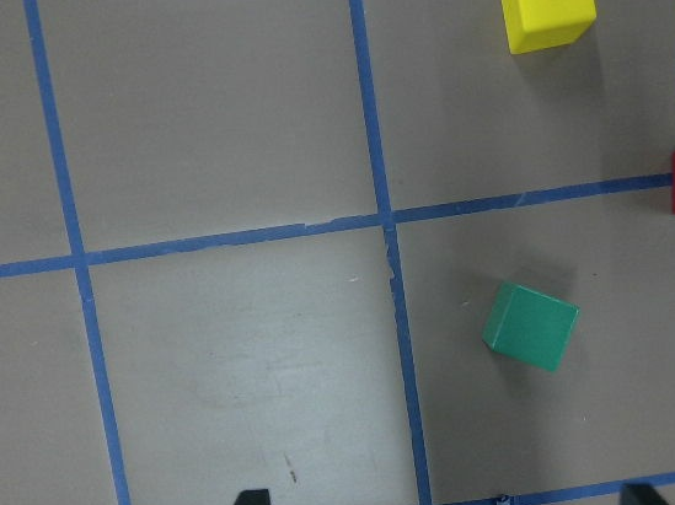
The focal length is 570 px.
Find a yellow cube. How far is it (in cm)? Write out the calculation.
Pixel: (539, 22)
Edges: (505, 25), (589, 25)
Apparent size = 589 - 505 = 84 px
Physical size: about 5.8 cm
Distance from the camera = focal length * physical size / apparent size = 570 * 5.8 / 84 = 39.4 cm
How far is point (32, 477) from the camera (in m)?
0.457
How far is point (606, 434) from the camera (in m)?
0.456
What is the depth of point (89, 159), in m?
0.431
